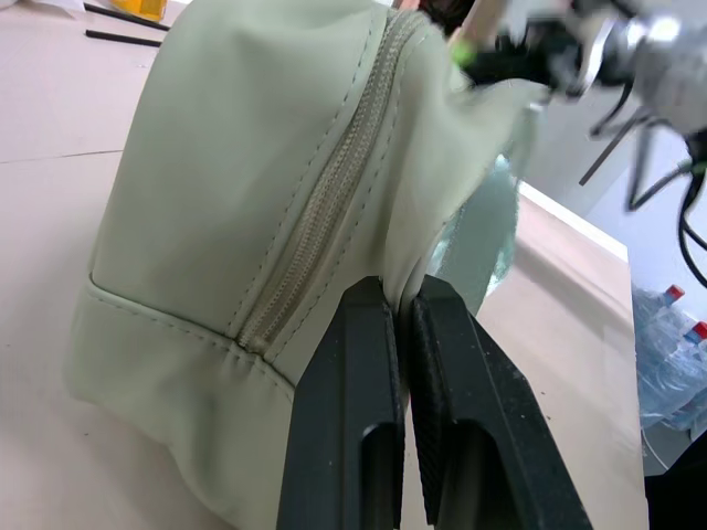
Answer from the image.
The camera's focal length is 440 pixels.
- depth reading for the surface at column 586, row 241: 24.1 in.
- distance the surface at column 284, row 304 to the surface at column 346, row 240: 0.9 in.
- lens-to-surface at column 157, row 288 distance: 4.5 in.
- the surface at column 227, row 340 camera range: 4.6 in.
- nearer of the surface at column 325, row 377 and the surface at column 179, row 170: The surface at column 325, row 377.
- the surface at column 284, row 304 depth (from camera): 4.4 in.
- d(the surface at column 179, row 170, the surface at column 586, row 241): 24.6 in.
